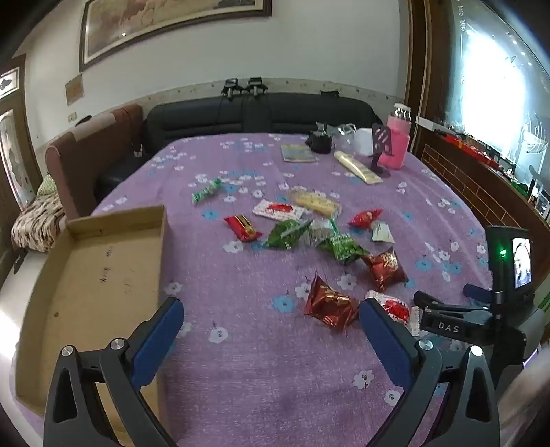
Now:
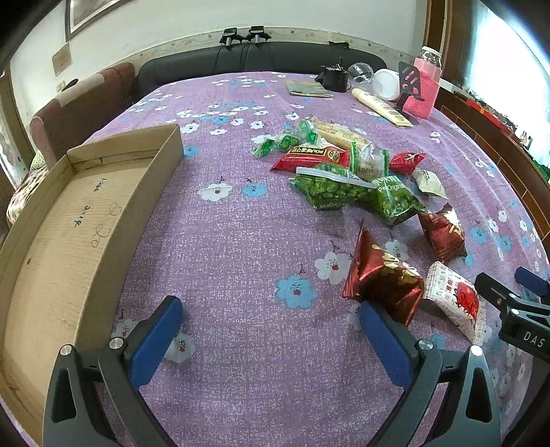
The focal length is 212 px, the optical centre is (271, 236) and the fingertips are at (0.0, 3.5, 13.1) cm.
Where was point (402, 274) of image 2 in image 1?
[338, 300]
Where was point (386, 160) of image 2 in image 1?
[349, 219]
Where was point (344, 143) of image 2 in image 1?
[320, 209]
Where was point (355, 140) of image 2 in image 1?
[328, 206]
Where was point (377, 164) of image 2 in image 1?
[342, 222]
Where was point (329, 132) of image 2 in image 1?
[309, 201]
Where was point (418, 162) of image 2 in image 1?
[376, 216]
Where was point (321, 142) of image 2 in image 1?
[302, 210]
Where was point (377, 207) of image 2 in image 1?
[334, 254]
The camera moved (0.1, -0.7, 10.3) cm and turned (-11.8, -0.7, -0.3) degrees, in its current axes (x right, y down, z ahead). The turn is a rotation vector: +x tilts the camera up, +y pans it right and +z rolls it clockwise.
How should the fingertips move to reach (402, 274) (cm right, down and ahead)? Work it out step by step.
Match in image 1: (338, 300)
Lens distortion: too large to triangulate
Estimated depth ≈ 8.7 cm
Right of the camera ≈ 6.3 cm
Down from the camera ≈ 1.8 cm
Offset = (right, down, depth) - fingertips = (6.3, 1.8, 8.7) - (0.0, 3.5, 13.1) = (6.3, -1.7, -4.4) cm
Between the fingers? no
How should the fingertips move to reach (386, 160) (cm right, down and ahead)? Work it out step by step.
Match in image 1: (349, 219)
Lens distortion: too large to triangulate
Estimated depth ≈ 16.0 cm
Right of the camera ≈ 10.2 cm
Down from the camera ≈ -6.9 cm
Offset = (right, down, depth) - fingertips = (10.2, -6.9, 16.0) - (0.0, 3.5, 13.1) = (10.2, -10.4, 2.9) cm
Between the fingers? no
